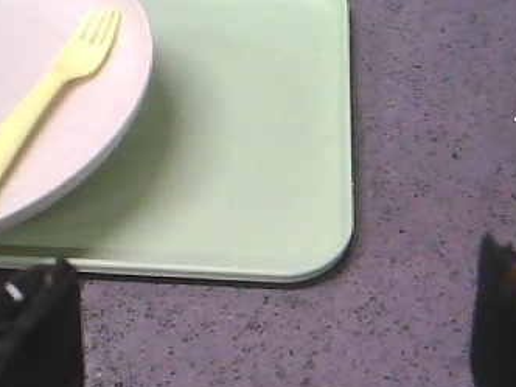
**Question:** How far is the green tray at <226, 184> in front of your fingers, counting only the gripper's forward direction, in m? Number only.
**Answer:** 0.273

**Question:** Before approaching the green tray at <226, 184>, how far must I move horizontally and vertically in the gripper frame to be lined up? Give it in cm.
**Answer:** left by 2.2, down by 11.4

